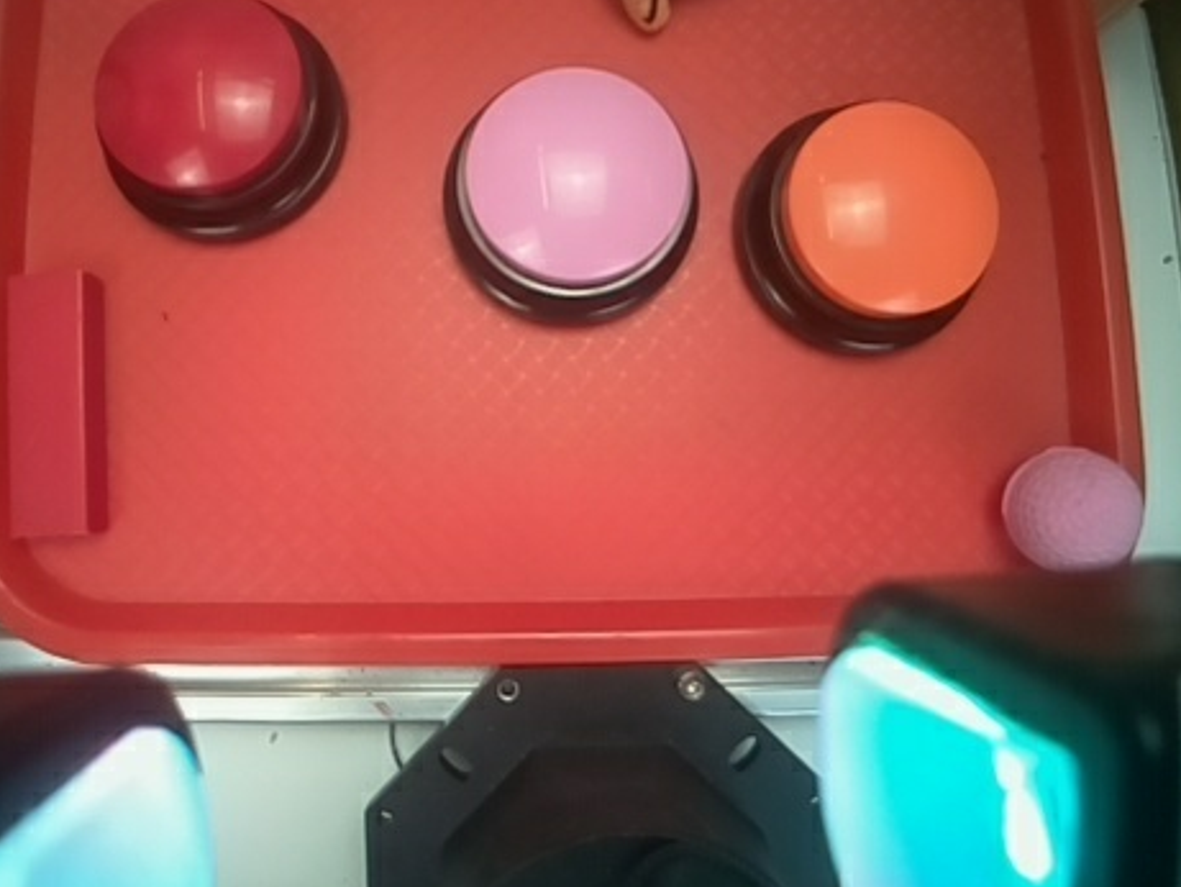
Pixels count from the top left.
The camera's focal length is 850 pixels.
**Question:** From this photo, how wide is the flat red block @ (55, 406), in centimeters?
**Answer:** 3 cm

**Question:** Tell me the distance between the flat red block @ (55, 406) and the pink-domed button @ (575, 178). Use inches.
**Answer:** 7 in

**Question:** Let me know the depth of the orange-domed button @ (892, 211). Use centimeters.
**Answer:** 26 cm

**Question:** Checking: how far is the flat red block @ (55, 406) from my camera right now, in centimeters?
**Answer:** 28 cm

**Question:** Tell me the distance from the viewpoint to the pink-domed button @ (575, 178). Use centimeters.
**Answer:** 26 cm

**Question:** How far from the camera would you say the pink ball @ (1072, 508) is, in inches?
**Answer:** 11 in

